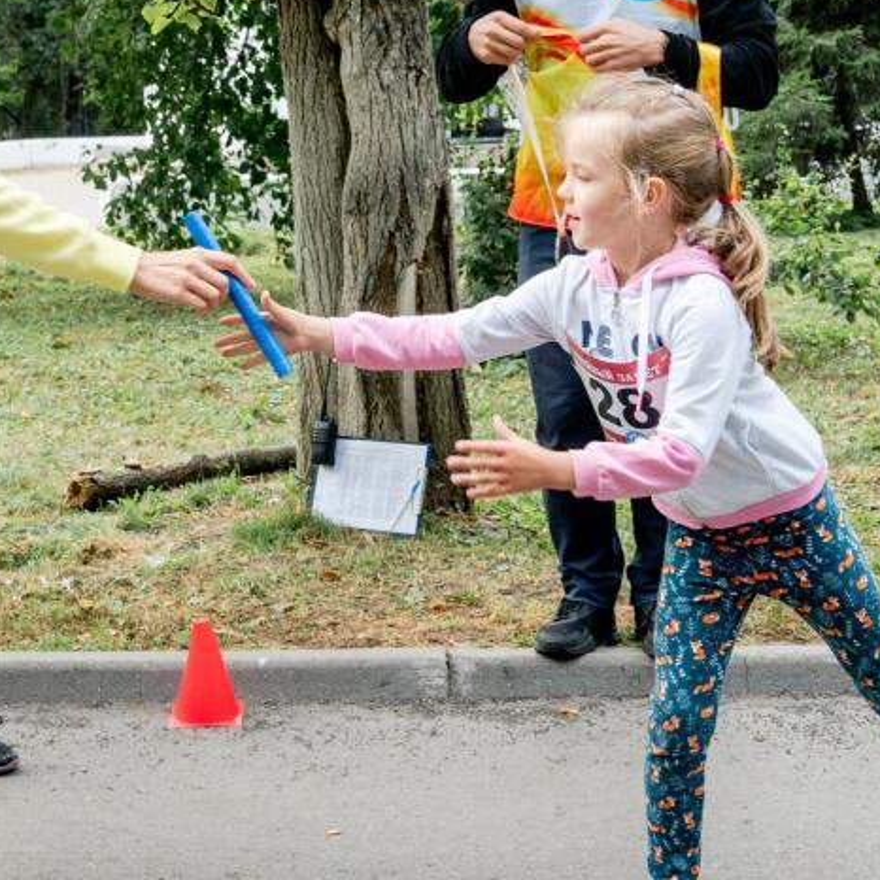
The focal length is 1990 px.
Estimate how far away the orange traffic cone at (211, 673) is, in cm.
482.0
